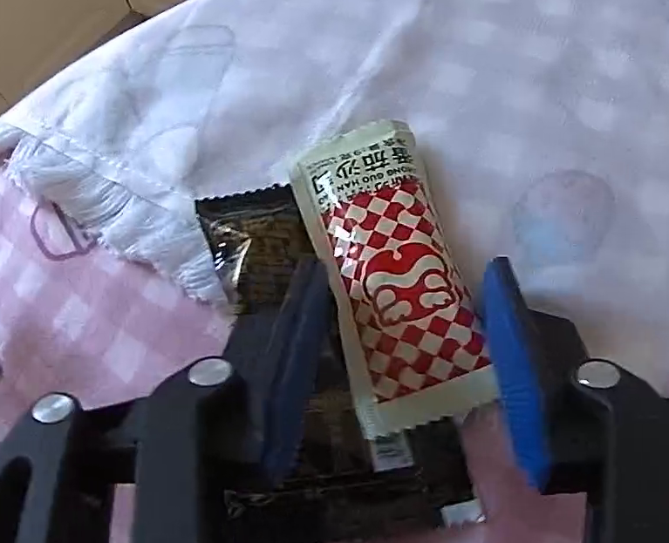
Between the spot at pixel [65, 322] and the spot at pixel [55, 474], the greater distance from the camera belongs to the spot at pixel [65, 322].
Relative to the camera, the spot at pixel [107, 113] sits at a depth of 19 cm.
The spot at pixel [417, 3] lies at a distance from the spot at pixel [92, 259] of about 15 cm.
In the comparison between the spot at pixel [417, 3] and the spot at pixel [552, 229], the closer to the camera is the spot at pixel [552, 229].
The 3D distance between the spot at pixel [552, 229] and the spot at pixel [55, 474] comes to 12 cm.
